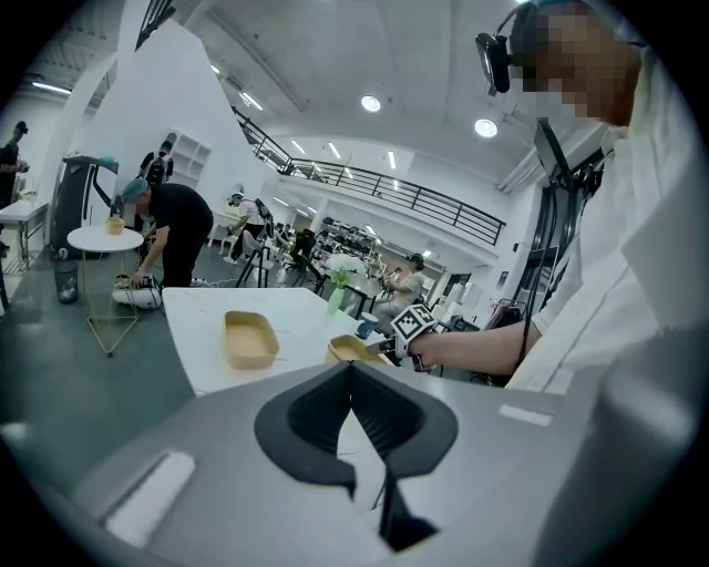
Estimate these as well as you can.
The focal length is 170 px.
Query: Which has more distance from the camera: the surface at (238, 338) or the surface at (218, 184)?
[A] the surface at (218, 184)
[B] the surface at (238, 338)
Result: A
Query: Estimate the distance between the camera and the surface at (465, 259).
[A] 12.91 m
[B] 4.16 m
[C] 7.33 m
Result: B
Query: Is the surface at (331, 306) less than 0.5 m away from where the picture was taken?
[A] Yes
[B] No
Result: B
Query: Is the surface at (383, 357) set back farther from the camera than the surface at (215, 270)?
[A] Yes
[B] No
Result: B
Query: Depth to the surface at (473, 220), please.
[A] 9.51 m
[B] 3.65 m
[C] 15.36 m
[D] 5.89 m
Result: B
Query: How far is the surface at (215, 270) away from the surface at (238, 338)?
[A] 2.55 m
[B] 1.23 m
[C] 5.29 m
Result: A
Query: Measure the surface at (473, 220) to the surface at (383, 357), straight line.
[A] 4.81 m
[B] 9.56 m
[C] 2.42 m
Result: A
Query: what is distance between the surface at (331, 306) and the surface at (465, 259)
[A] 8.96 m
[B] 4.80 m
Result: B
